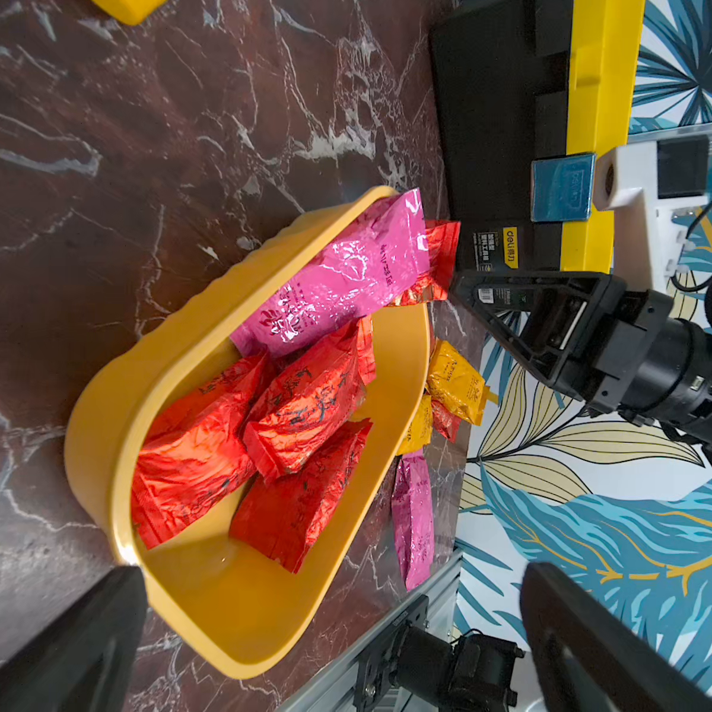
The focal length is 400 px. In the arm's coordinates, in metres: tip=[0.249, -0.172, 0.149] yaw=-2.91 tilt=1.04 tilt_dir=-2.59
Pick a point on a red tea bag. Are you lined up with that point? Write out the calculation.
Red tea bag: at (283, 512)
Going straight down, the gripper lands at: (74, 459)
Error right in the picture ≈ 0.096 m
Error up in the picture ≈ -0.064 m
Picture right, in the arm's axes = (cos(yaw), sin(yaw)) = (cos(-2.91), sin(-2.91)) = (-0.973, -0.230)
Picture up, in the arm's axes = (-sin(yaw), cos(yaw)) = (0.230, -0.973)
Move = error right × picture right + error up × picture up = 0.096 × (-0.973, -0.230) + (-0.064) × (0.230, -0.973) = (-0.108, 0.040) m
New position = tip + move = (0.249, -0.172) + (-0.108, 0.040) = (0.141, -0.132) m
Length of the move = √((-0.108)² + 0.040²) = 0.115 m
Lined up (within 0.02 m)? 0.115 ≥ 0.02, so no
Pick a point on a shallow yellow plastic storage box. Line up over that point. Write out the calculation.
Shallow yellow plastic storage box: at (232, 601)
Going straight down, the gripper lands at: (74, 459)
Error right in the picture ≈ 0.060 m
Error up in the picture ≈ -0.096 m
Picture right, in the arm's axes = (cos(yaw), sin(yaw)) = (cos(-2.91), sin(-2.91)) = (-0.973, -0.230)
Picture up, in the arm's axes = (-sin(yaw), cos(yaw)) = (0.230, -0.973)
Move = error right × picture right + error up × picture up = 0.060 × (-0.973, -0.230) + (-0.096) × (0.230, -0.973) = (-0.080, 0.080) m
New position = tip + move = (0.249, -0.172) + (-0.080, 0.080) = (0.169, -0.092) m
Length of the move = √((-0.080)² + 0.080²) = 0.113 m
Lined up already (within 0.02 m)? 0.113 ≥ 0.02, so no
